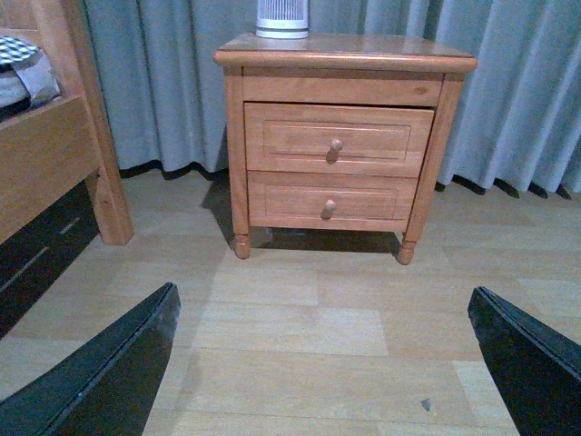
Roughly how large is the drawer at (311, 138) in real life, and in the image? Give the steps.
Real size ≈ 35.8 cm
Edges: (246, 136), (426, 143)
Size in the image = √((426 − 246)² + (143 − 136)²) = 180 px
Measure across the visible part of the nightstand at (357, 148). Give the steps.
Real size ≈ 42.7 cm
Edges: (228, 144), (443, 151)
Size in the image = √((443 − 228)² + (151 − 144)²) = 215 px
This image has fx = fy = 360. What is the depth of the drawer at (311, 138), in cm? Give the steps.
Depth = focal length × real size / size in the image = 360 × 35.8 / 180 = 71.6 cm
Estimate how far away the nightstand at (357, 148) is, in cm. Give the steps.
Depth = focal length × real size / size in the image = 360 × 42.7 / 215 = 71.5 cm
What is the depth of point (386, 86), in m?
0.657
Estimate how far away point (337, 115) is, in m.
0.694
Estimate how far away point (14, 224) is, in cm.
56.7
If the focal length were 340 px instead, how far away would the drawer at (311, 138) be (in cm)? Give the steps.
Depth = focal length × real size / size in the image = 340 × 35.8 / 180 = 67.6 cm
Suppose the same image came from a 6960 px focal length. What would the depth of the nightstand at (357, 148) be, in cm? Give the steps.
Depth = focal length × real size / size in the image = 6960 × 42.7 / 215 = 1382.3 cm
